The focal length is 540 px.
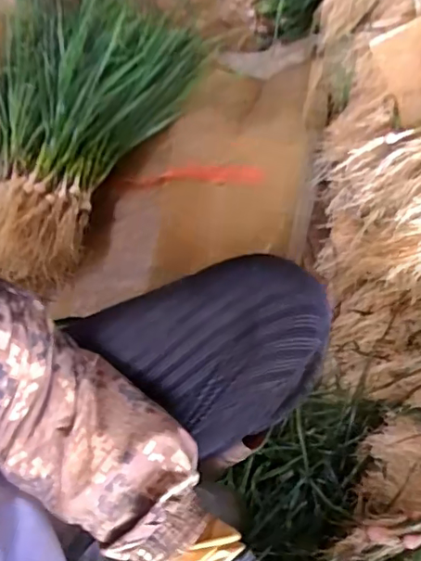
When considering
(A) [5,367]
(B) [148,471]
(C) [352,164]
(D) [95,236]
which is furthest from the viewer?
(D) [95,236]

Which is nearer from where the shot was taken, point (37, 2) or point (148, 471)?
point (148, 471)

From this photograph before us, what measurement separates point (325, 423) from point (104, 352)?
0.436 meters

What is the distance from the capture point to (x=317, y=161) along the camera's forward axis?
831 millimetres

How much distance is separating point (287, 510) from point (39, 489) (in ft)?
1.359

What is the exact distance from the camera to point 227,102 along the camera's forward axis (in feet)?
3.196

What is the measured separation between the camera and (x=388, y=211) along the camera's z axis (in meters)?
0.683

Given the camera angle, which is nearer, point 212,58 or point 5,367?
point 5,367

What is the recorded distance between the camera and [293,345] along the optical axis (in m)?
0.401

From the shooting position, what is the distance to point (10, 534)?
1.220 feet

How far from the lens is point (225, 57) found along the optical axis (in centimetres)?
113.4

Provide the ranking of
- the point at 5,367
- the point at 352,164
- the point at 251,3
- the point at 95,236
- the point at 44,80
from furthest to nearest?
1. the point at 251,3
2. the point at 44,80
3. the point at 95,236
4. the point at 352,164
5. the point at 5,367

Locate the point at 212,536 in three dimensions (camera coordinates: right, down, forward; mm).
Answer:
(2, 182, 367)

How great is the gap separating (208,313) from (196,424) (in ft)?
0.279

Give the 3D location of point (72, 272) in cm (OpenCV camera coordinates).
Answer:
(-21.0, -1.1, 82.1)

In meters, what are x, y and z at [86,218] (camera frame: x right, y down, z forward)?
(-0.189, -0.092, 0.828)

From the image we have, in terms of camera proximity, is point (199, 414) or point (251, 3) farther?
point (251, 3)

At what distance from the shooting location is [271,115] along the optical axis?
3.044 feet

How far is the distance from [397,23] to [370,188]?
0.745 ft

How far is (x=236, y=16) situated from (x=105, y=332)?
1.020 m

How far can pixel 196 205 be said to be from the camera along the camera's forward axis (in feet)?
2.737

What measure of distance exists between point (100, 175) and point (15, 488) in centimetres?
58.7

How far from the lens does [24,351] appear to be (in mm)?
344
